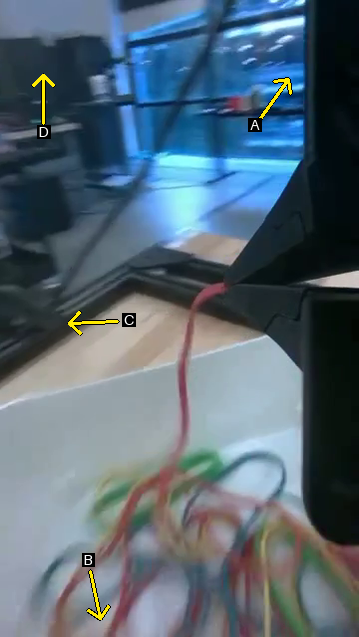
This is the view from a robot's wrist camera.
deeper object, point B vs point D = point D
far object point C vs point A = point A
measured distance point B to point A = 395.5 cm
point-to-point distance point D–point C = 343.6 cm
